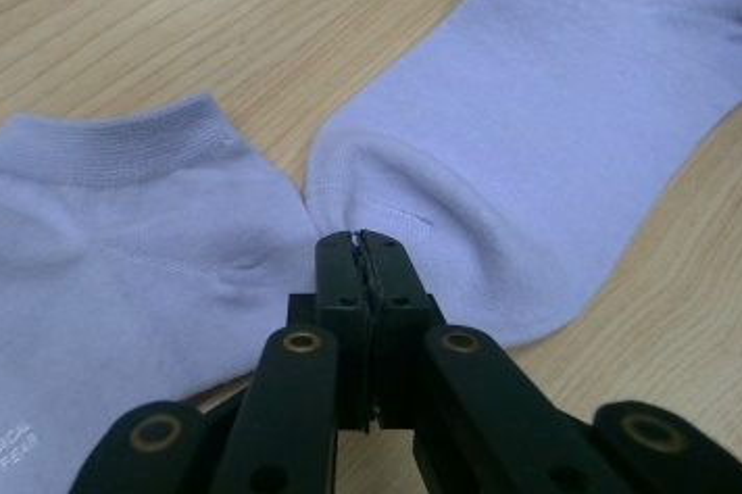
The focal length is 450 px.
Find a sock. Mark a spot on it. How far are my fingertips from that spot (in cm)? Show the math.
Where the fingertips would meet: pixel (349, 269), depth ≈ 11.2 cm
Sock: pixel (501, 155), depth ≈ 12.9 cm
Forward = object depth − fingertip depth = 12.9 − 11.2 = 1.7 cm
Right of the fingertips ≈ 4.5 cm
Down from the fingertips ≈ -3.2 cm
Distance = √(forward² + right² + down²) = √(1.7² + 4.5² + (-3.2)²) = 5.8 cm
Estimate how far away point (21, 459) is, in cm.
8.1
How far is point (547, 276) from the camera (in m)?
0.102
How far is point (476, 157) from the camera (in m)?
0.127
